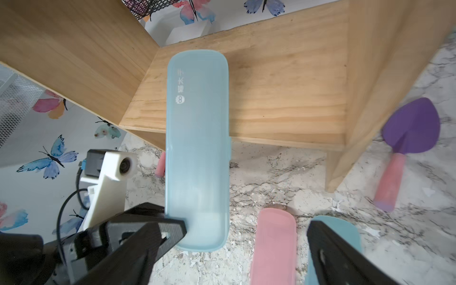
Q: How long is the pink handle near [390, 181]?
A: approx. 4.1 inches
